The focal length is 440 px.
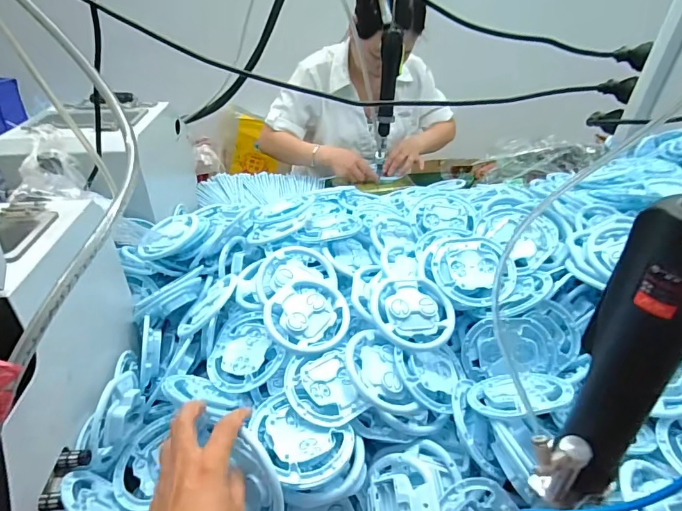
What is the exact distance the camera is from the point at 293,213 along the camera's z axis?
692 millimetres

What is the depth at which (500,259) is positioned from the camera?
0.579 meters

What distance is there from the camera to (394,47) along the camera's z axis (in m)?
0.883

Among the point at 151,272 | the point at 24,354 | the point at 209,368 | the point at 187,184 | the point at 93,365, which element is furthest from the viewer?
the point at 187,184

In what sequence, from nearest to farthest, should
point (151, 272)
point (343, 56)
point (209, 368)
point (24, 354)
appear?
point (24, 354) → point (209, 368) → point (151, 272) → point (343, 56)

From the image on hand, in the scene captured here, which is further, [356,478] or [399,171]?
[399,171]

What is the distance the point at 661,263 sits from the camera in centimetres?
19.1

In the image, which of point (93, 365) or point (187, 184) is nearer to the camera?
point (93, 365)

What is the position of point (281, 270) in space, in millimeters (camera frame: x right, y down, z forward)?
(-78, 20, 573)

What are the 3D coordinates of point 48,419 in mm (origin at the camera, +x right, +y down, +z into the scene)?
(-270, 151, 402)

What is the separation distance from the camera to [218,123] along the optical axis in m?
1.915

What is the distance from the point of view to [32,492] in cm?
37.2

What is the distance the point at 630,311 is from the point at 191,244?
624mm

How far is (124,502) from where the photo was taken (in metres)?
0.437

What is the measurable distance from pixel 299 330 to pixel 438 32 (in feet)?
3.320

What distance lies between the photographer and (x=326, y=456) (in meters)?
0.432

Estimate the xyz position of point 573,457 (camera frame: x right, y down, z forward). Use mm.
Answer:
(134, 116, 251)

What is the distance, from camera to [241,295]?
23.42 inches

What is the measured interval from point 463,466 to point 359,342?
0.173 meters

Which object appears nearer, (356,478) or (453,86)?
(356,478)

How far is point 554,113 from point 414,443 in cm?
97.4

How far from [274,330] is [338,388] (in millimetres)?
102

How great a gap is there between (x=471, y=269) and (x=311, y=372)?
0.821 ft
